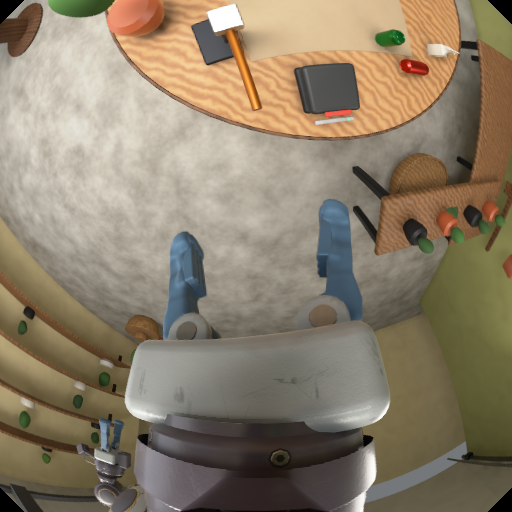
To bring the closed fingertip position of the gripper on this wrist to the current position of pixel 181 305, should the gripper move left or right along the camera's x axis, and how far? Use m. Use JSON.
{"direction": "left", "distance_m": 0.033}

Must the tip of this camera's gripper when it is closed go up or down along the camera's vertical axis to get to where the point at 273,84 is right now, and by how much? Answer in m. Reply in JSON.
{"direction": "up", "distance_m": 0.511}

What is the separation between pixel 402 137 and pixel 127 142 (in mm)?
2208

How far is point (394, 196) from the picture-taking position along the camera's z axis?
1.04 metres

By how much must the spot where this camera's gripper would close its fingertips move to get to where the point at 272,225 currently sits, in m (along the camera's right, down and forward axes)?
(0.149, -0.260, 1.742)

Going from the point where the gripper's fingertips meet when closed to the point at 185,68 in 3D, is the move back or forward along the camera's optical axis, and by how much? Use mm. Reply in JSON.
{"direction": "forward", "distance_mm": 302}

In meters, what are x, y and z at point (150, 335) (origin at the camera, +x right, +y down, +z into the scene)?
(-1.737, 1.309, 2.950)

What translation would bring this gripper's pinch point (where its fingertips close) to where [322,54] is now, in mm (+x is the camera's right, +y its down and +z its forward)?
(205, -607, 281)

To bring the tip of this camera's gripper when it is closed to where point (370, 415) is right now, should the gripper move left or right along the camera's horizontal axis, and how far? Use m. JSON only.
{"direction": "right", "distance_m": 0.023}

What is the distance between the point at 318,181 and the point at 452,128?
157.8 cm

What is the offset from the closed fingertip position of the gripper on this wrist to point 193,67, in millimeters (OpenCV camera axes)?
(-190, -555, 304)

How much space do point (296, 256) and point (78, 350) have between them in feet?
12.63

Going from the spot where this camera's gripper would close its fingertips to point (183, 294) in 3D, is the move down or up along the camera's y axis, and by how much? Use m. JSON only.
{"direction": "down", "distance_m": 0.034}

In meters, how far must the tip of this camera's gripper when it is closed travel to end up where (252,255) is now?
2.00

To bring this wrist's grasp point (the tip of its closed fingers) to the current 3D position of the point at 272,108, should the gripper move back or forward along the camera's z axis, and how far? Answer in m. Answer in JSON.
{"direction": "forward", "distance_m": 0.422}

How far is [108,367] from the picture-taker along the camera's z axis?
270.0cm

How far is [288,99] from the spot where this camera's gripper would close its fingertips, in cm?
63.2

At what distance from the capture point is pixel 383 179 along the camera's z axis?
153.3cm

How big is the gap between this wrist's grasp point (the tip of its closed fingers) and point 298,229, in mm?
1845

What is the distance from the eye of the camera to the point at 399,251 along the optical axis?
2199 millimetres
